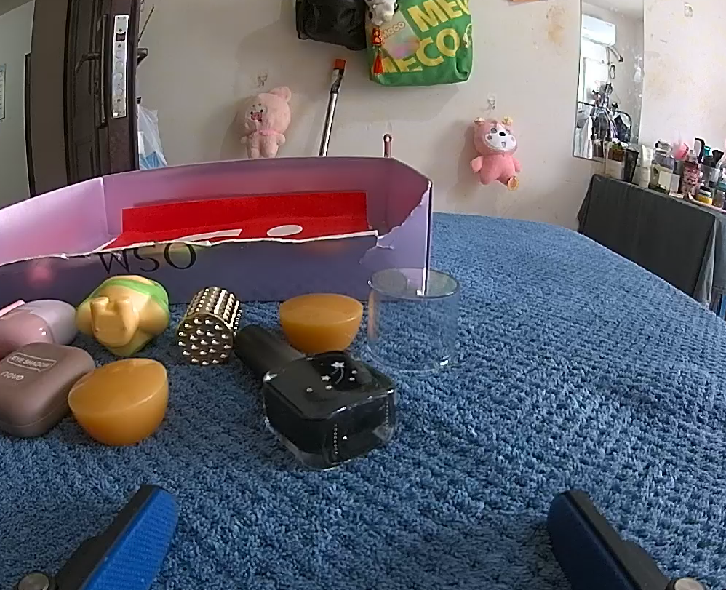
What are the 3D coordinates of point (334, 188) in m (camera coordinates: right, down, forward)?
(-0.027, -0.105, 0.432)

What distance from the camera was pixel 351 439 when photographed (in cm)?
12.6

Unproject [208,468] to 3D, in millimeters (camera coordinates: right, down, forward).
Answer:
(-47, 51, 121)

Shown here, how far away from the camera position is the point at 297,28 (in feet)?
4.176

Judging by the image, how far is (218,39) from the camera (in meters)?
1.295

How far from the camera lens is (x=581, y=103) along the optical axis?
1403mm

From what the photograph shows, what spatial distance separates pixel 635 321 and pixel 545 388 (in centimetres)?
12.1

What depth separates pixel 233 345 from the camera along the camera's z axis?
0.591ft

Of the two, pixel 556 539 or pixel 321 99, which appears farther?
pixel 321 99

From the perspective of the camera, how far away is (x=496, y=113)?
1412mm

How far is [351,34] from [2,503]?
4.622ft

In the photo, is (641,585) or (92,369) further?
(92,369)

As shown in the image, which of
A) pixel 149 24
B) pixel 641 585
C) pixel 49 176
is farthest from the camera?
pixel 49 176

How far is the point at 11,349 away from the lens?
0.168m

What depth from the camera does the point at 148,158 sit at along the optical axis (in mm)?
1016

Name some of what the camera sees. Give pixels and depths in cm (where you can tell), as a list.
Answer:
- gold studded cylinder (209, 324): 17.6 cm
- black bottle (326, 404): 12.4 cm
- clear cup (412, 319)

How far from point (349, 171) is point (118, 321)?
30.3 centimetres

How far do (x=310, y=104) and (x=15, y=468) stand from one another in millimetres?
1451
